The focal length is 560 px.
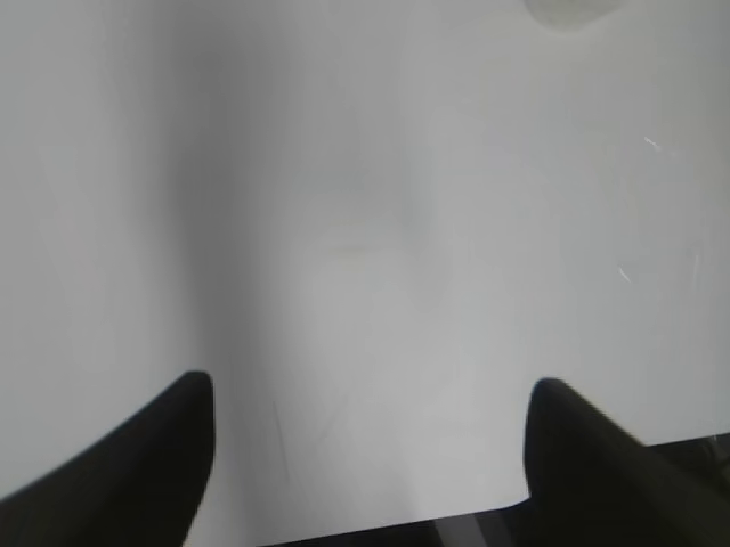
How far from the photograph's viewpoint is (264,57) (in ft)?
1.153

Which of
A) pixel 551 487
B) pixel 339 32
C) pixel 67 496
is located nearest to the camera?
pixel 67 496

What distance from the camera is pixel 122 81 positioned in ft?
1.153

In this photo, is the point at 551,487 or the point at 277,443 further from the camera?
the point at 277,443

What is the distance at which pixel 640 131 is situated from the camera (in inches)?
13.99

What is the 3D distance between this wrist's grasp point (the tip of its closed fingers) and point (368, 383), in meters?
0.245

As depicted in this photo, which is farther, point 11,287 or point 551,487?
point 11,287

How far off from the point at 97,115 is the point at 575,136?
29.9 cm

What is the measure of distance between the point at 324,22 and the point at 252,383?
23.2 centimetres

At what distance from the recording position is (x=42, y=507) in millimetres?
71

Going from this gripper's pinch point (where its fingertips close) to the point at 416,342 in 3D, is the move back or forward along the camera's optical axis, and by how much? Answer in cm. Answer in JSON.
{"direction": "forward", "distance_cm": 23.9}

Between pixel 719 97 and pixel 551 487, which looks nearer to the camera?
pixel 551 487

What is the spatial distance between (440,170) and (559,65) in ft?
0.321

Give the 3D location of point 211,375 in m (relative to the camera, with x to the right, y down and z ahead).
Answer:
(-0.098, 0.077, 0.360)

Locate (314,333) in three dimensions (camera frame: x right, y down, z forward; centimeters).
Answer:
(-3.3, 5.0, 35.9)

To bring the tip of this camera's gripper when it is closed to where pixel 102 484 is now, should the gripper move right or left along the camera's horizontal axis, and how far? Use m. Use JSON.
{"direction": "left", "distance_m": 0.038}

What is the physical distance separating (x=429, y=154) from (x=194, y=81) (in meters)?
0.154

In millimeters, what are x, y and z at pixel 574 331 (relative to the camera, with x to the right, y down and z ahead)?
(134, 49, 360)

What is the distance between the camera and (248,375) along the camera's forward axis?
360 millimetres

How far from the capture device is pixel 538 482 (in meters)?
0.113

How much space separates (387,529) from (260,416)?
110 mm

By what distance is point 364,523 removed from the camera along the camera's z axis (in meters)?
0.363

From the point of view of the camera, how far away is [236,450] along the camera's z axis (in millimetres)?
361

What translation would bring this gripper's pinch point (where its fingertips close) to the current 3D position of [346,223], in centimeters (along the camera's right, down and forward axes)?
(-1.4, -5.2, 23.6)

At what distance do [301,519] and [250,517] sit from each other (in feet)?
0.108

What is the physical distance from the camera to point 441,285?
1.177ft

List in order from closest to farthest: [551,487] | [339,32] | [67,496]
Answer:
[67,496] < [551,487] < [339,32]
